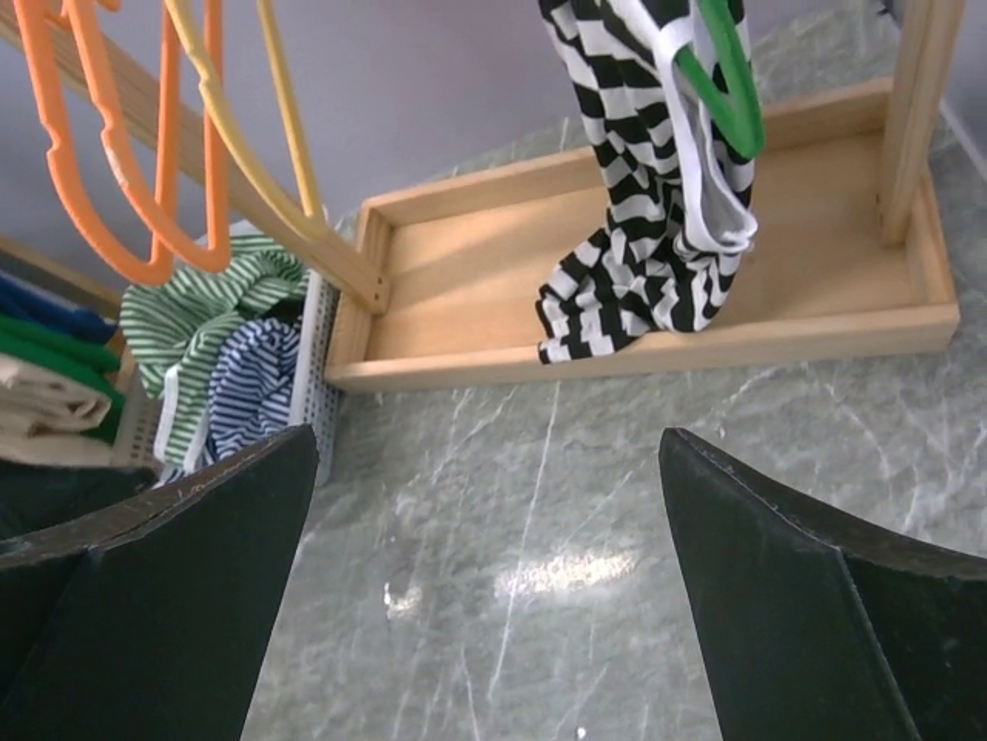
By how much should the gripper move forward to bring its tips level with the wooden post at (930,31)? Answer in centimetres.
27.3 centimetres
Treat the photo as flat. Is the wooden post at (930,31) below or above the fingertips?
above
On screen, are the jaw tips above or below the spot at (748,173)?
below
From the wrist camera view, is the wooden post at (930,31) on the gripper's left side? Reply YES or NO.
NO
